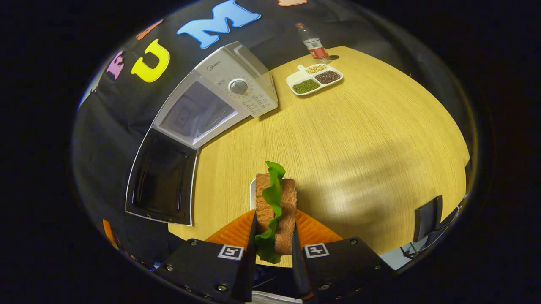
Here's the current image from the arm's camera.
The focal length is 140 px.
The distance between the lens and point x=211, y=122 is 43 centimeters.
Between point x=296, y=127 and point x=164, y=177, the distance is 44 centimeters.
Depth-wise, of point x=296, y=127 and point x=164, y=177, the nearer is point x=296, y=127.
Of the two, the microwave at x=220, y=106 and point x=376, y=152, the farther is the microwave at x=220, y=106.
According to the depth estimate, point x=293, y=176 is 25 centimeters from the camera.
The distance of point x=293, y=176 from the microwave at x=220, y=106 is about 32 centimeters.
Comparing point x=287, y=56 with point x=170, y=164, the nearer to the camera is point x=170, y=164.
